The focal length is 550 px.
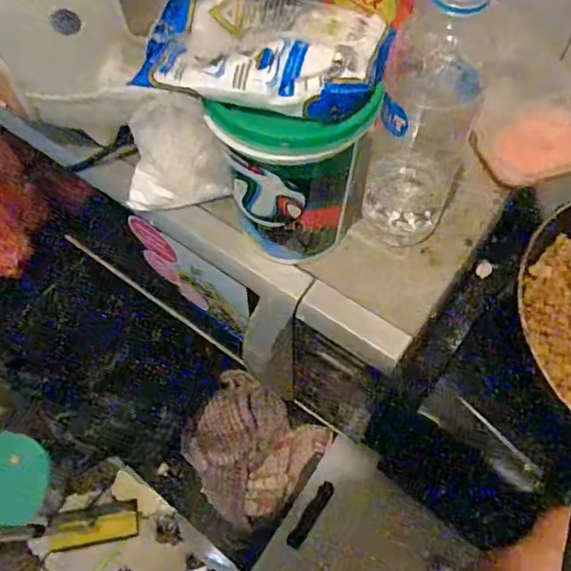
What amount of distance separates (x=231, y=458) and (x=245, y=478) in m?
0.028

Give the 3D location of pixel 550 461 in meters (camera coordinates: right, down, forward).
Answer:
(0.240, 0.159, 0.514)

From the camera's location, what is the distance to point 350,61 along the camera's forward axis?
11.56 inches

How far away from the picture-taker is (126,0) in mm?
366

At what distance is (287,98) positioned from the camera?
0.974 ft

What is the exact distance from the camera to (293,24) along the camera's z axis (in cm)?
31.2

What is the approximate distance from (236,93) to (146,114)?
158 mm

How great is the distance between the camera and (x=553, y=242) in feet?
1.817

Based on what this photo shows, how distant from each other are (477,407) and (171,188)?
352 mm

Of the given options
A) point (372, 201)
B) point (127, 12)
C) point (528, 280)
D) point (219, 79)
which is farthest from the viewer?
point (528, 280)

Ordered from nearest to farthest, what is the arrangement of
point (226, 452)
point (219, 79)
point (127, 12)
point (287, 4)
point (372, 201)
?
point (219, 79), point (287, 4), point (127, 12), point (372, 201), point (226, 452)

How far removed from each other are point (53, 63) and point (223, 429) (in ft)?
1.299

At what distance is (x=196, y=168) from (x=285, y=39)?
161 millimetres

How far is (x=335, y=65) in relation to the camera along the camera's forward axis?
293 mm

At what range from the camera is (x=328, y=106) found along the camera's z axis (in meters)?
0.301

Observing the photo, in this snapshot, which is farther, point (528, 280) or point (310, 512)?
point (310, 512)

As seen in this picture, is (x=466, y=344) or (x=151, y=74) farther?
(x=466, y=344)

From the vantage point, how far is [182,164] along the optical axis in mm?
437

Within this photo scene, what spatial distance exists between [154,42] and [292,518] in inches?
20.04

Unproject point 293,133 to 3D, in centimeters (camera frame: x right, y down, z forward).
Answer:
(0.4, -8.7, 31.5)

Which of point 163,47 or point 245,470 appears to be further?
point 245,470

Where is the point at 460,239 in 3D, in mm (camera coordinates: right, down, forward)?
(142, -37, 451)

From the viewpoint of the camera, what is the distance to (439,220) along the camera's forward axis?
1.507 ft
